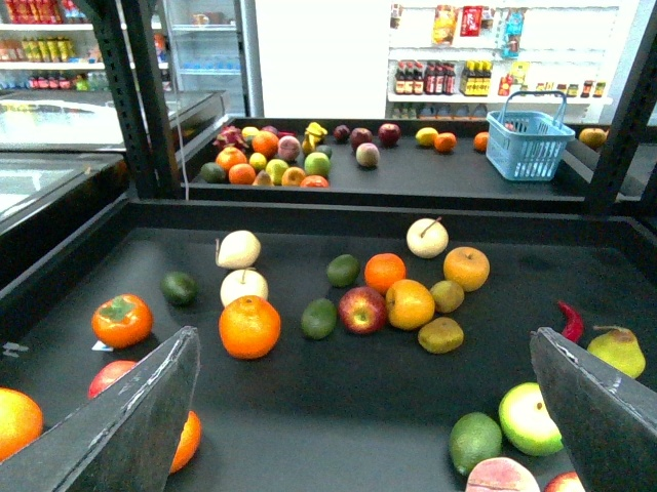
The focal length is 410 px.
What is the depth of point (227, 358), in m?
0.67
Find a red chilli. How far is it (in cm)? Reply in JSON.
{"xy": [573, 330], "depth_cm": 69.7}
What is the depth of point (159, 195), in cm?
107.6
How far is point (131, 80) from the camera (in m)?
0.89
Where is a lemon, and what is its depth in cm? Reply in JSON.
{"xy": [429, 132], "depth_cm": 200.9}
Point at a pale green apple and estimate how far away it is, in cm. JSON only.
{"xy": [530, 429], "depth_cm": 49.7}
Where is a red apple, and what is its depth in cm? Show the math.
Pixel: (361, 306)
Edge pixels: (358, 287), (366, 333)
Size in pixels = √((366 - 358)² + (333 - 287)²) = 47 px
True size ≈ 8.1 cm
Depth = focal length · true size / size in pixels = 410 · 8.1 / 47 = 70.7 cm
